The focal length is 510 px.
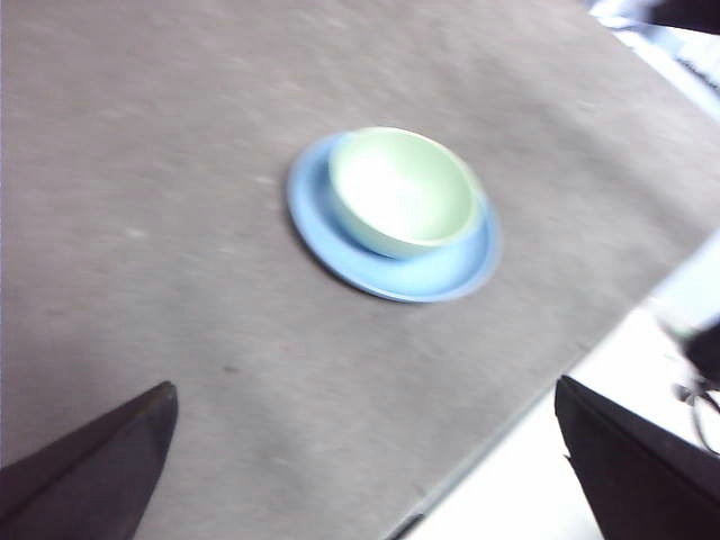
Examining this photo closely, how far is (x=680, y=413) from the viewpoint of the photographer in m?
0.473

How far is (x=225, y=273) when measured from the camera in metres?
0.404

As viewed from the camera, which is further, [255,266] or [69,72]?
[69,72]

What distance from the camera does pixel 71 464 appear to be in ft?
0.280

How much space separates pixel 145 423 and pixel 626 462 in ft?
0.307

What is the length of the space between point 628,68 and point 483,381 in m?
0.723

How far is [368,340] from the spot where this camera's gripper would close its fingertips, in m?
0.289

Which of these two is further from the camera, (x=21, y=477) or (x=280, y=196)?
(x=280, y=196)

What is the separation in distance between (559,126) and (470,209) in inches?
12.69

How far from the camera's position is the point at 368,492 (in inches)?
13.58

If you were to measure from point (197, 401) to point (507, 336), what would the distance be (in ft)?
0.883

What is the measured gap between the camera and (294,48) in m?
0.609

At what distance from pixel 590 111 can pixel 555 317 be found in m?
0.402

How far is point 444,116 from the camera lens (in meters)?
0.629

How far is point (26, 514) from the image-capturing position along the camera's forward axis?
7.6 centimetres

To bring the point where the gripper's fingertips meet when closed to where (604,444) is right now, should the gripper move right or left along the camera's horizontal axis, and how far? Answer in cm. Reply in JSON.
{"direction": "right", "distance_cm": 4.5}

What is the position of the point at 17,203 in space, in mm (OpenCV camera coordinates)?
(-263, -51, 385)

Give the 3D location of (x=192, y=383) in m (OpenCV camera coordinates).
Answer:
(-0.119, 0.077, 0.349)

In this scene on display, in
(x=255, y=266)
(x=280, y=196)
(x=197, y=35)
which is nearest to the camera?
(x=255, y=266)

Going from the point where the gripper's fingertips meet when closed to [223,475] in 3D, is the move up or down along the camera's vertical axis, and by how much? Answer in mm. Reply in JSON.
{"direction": "down", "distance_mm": 99}

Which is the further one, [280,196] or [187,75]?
[187,75]

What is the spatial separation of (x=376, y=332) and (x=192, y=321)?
14.2 cm

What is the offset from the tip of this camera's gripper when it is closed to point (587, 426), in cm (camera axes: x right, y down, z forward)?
(4.4, 0.2, -1.9)

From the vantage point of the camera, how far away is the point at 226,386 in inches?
13.95

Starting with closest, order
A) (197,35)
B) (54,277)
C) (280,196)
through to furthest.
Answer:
1. (54,277)
2. (280,196)
3. (197,35)

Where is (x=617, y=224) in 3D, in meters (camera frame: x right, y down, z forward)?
(0.296, -0.055, 0.611)

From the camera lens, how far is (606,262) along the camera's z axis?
0.566 m
